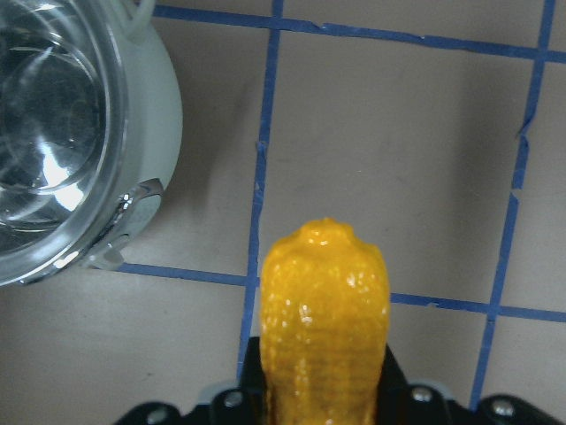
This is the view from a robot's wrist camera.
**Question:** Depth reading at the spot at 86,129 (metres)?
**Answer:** 0.336m

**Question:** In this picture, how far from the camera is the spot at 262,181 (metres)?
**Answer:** 0.378m

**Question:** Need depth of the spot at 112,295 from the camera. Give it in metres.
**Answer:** 0.399m

